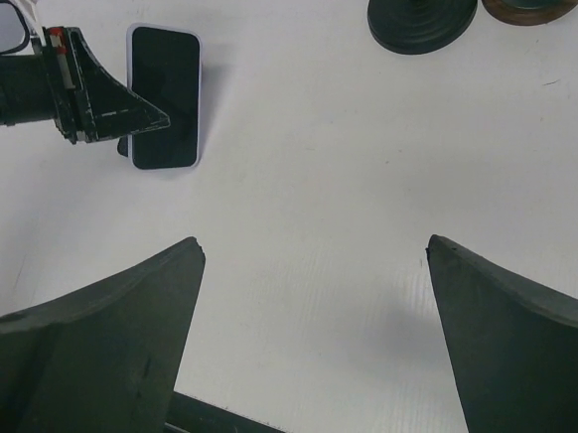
Q1. Suppose the gripper extends 20 centimetres forward. Do the fingertips end up beyond the point level with the brown disc?
A. Yes
B. No
A1. B

Q2. For a robot that picked up the brown disc, which way would it carry it to reach the phone, left or right in the frame?
A. right
B. left
A2. B

